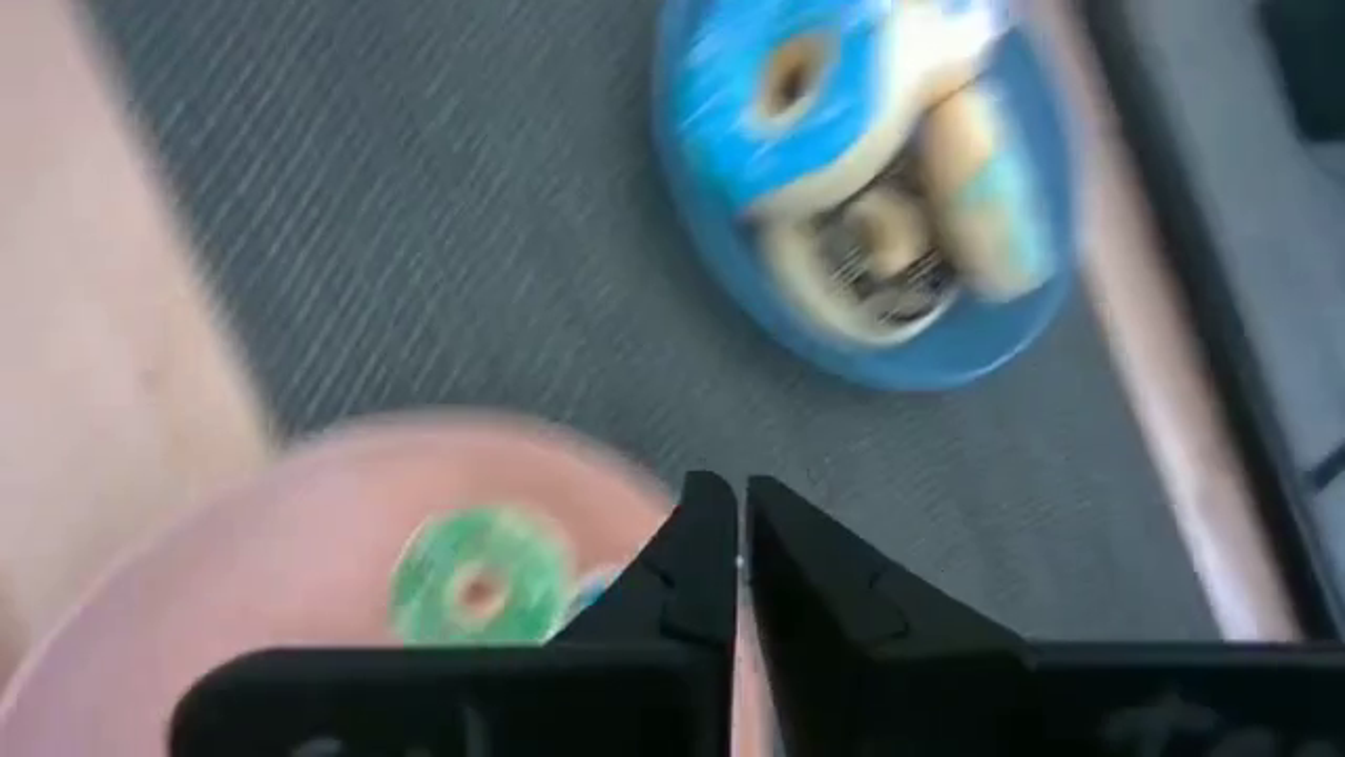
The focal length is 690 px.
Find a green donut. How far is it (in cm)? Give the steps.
Pixel: (484, 581)
Opposite edges: (394, 576), (570, 576)
Span in pixels = 570 - 394 = 176 px
Actual span ≈ 4.9 cm
Depth = focal length · actual span / span in pixels = 690 · 4.9 / 176 = 19.2 cm
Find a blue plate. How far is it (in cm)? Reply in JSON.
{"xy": [982, 333], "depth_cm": 27.8}
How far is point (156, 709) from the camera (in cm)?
16.8
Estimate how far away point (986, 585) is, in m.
0.29
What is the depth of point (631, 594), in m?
0.07
